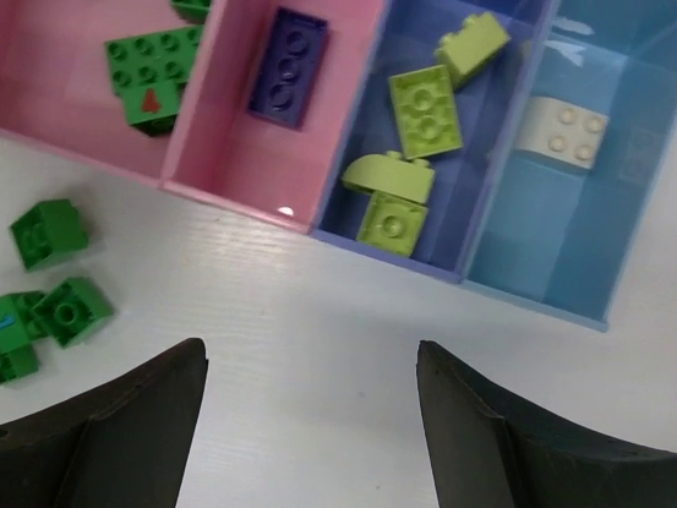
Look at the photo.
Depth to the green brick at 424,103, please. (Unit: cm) Approximately 27 cm
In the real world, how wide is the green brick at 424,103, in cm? Approximately 3 cm
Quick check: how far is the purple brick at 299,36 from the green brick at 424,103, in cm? Approximately 8 cm
